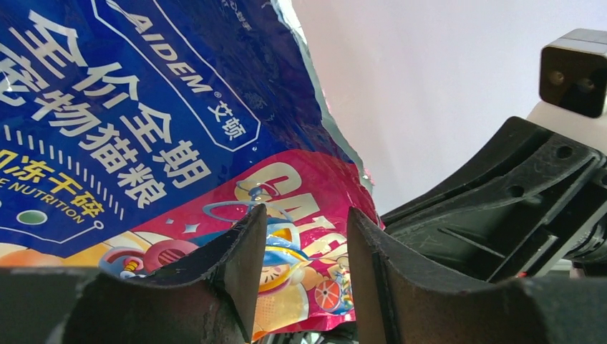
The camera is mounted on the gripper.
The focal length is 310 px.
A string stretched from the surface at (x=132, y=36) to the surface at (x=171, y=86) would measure 0.021 metres.
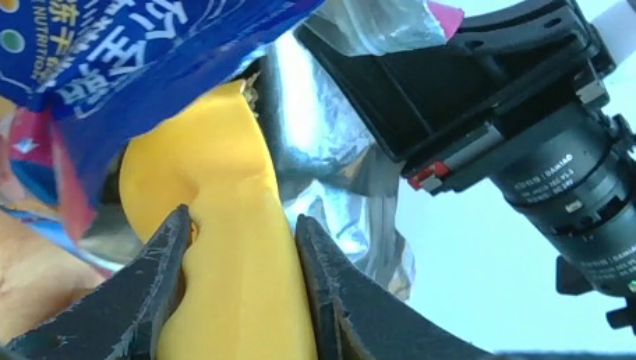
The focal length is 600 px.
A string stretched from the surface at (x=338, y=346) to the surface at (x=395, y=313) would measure 0.010 metres.
